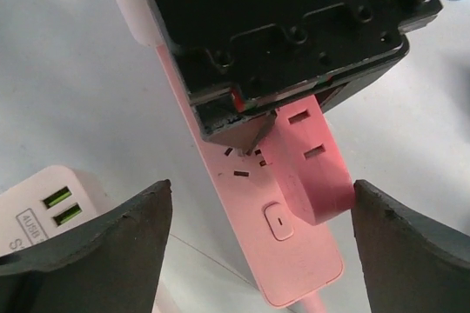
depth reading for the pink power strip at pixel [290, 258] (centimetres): 18.4
